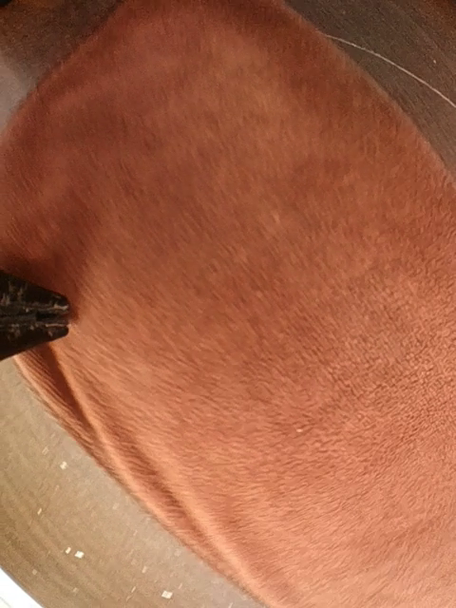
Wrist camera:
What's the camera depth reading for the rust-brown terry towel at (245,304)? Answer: 0.087m
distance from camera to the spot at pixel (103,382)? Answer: 0.098m
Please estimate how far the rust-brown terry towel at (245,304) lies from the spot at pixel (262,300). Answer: 0.005m
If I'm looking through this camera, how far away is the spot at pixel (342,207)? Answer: 0.080m
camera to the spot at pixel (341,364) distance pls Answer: 0.086m
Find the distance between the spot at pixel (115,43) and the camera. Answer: 0.079m
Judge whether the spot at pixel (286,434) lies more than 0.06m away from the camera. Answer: yes
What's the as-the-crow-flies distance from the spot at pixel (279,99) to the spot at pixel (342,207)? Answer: 0.037m
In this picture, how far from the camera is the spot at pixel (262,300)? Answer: 0.087m
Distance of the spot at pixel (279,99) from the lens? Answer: 0.078m
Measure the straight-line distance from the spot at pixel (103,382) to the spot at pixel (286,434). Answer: 0.061m
